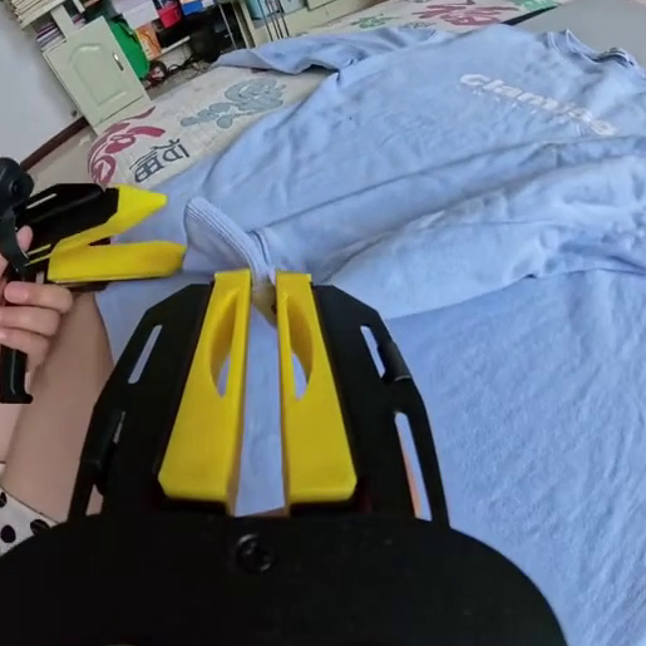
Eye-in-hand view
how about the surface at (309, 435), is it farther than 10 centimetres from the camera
nope

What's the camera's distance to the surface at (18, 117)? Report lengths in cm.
about 222.8 centimetres

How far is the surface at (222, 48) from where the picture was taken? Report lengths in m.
about 2.480 metres

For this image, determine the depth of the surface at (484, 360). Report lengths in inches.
about 11.1 inches

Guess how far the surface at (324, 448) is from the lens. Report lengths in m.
about 0.071 metres

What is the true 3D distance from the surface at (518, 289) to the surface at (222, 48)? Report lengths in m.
about 3.412 metres

